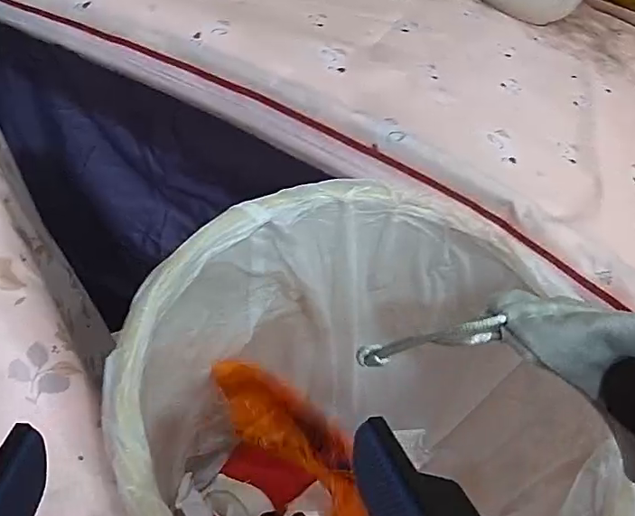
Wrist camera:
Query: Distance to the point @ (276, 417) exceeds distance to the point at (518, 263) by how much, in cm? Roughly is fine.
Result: 6 centimetres
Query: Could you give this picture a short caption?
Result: Looking down into a lined bin beside pink coverings
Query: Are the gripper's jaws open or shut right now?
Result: They're open.
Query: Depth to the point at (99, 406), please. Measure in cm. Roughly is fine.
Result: 21 centimetres
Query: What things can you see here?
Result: There is a bin with a whitish plastic liner, something bright orange and something red inside it, patterned pink coverings, dark blue fabric, a pale cord, and parts of a gripper.
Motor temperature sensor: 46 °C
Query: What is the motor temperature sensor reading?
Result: The motor temperature sensor reads 46 °C.
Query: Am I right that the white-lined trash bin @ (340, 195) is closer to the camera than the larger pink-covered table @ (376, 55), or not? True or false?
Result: True
